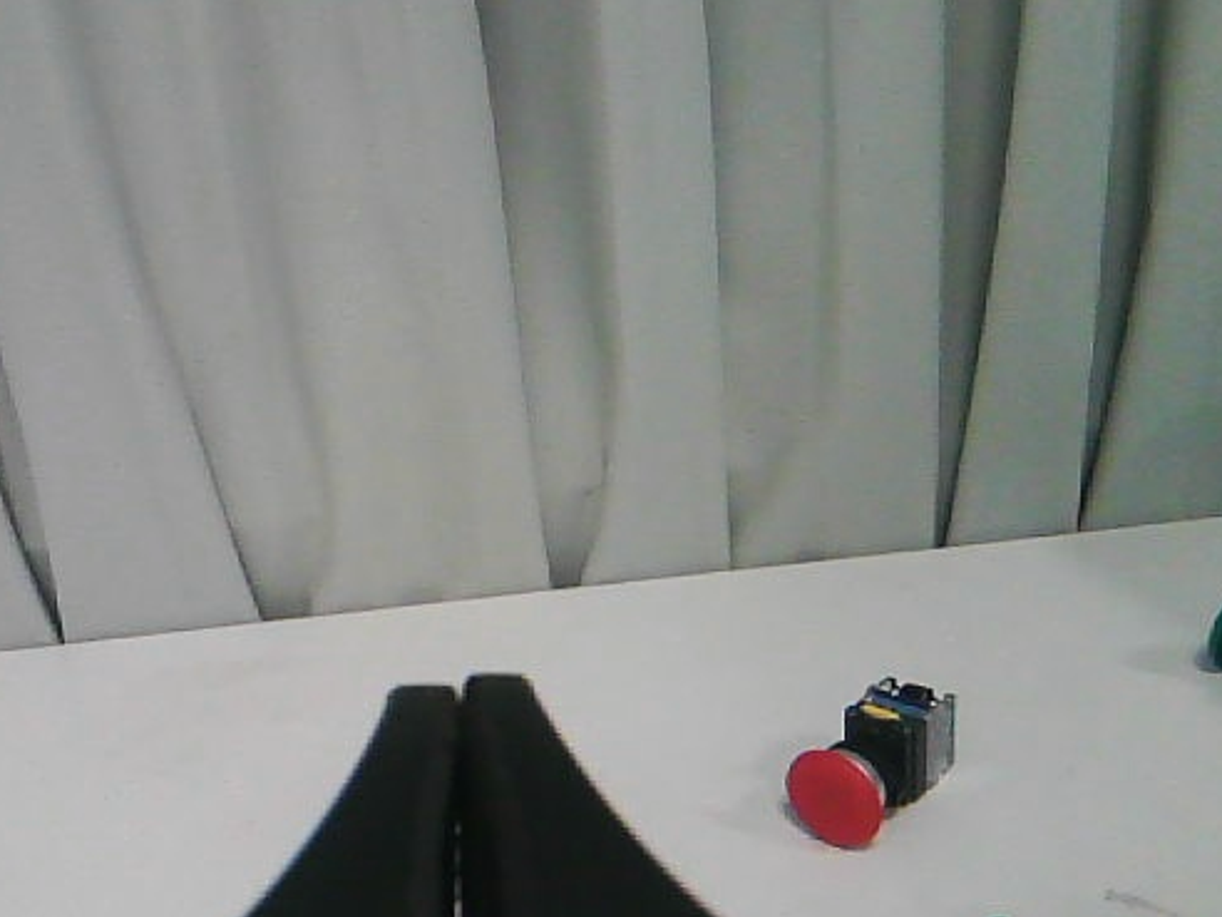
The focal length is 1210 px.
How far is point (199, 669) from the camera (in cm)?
69.0
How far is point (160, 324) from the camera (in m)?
0.636
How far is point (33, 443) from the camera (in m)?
0.647
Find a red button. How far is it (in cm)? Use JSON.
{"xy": [838, 796], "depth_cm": 47.5}
